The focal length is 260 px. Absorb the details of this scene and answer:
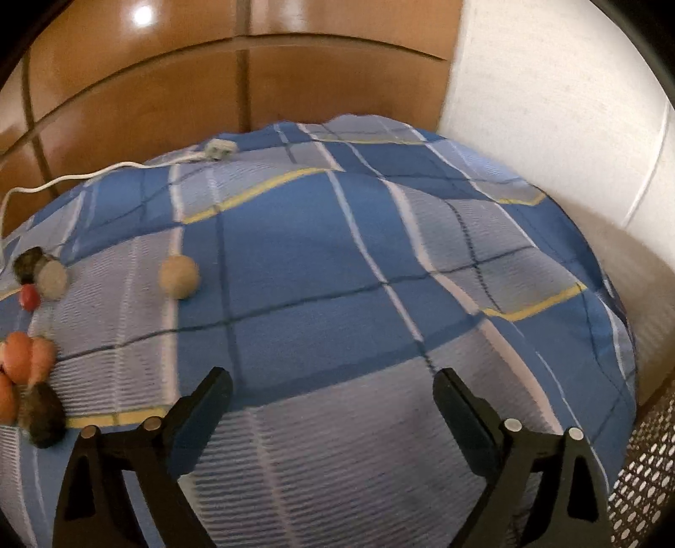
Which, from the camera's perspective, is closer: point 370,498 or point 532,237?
point 370,498

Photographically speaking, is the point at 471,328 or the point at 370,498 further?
the point at 471,328

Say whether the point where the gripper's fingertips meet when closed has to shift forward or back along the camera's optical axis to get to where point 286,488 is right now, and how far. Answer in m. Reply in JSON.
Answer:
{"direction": "back", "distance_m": 0.044}

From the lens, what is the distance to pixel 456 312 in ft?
0.473

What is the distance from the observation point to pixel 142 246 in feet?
0.559

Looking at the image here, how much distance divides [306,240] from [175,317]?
10.3cm

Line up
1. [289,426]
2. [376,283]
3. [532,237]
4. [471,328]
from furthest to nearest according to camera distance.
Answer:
[532,237]
[376,283]
[471,328]
[289,426]

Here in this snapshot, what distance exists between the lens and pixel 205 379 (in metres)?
0.091

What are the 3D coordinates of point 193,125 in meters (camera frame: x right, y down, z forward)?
(-0.215, -0.261, 0.297)

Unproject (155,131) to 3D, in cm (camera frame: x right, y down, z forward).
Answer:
(-27.3, -25.2, 27.2)

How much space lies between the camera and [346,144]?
0.301 m

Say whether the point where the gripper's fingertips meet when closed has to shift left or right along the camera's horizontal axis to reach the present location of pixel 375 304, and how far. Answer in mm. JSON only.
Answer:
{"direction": "right", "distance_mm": 24}

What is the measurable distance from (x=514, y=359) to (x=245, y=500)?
0.482 feet

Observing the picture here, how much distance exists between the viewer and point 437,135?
345mm

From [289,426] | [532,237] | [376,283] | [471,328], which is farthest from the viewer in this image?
[532,237]

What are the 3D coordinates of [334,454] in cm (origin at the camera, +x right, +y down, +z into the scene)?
(0.1, 6.9, 9.7)

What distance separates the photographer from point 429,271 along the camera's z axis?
0.561 ft

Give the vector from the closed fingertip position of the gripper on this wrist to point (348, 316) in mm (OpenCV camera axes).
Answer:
(8, -24, 15)

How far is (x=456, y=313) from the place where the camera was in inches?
5.66

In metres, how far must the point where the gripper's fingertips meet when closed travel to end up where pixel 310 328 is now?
0.024

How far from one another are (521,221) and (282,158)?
29.4 cm

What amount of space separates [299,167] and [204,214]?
88 mm

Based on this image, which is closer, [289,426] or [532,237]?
[289,426]

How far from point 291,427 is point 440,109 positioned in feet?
1.967

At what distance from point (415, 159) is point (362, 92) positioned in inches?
7.49

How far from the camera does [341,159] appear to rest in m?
0.274

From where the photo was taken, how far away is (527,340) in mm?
136
